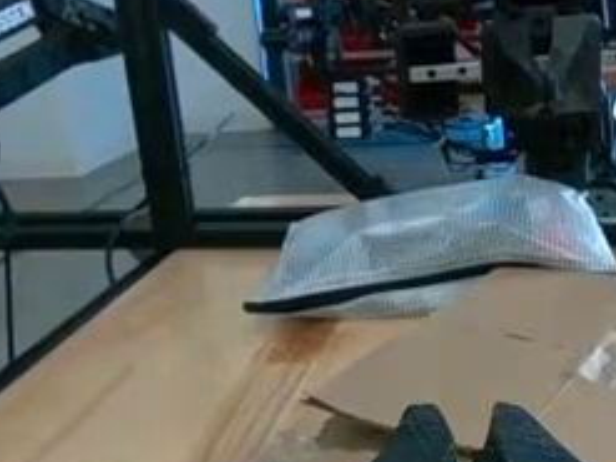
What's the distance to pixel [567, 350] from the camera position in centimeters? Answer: 43.0 centimeters
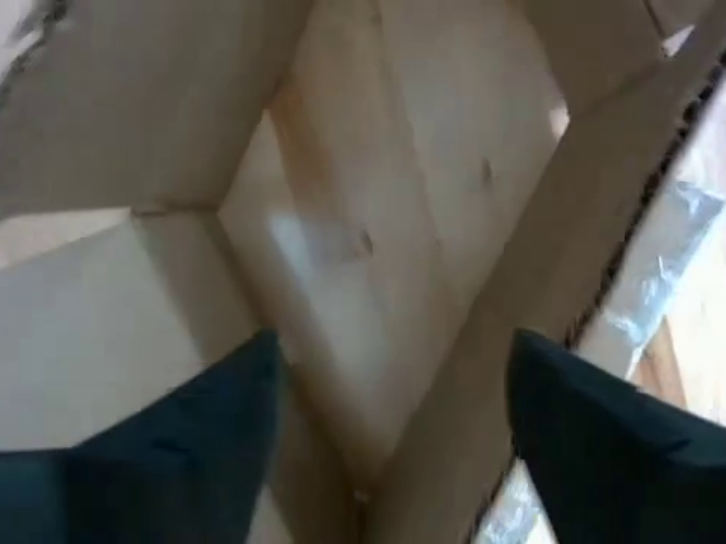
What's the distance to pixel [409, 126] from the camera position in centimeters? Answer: 33.9 centimeters
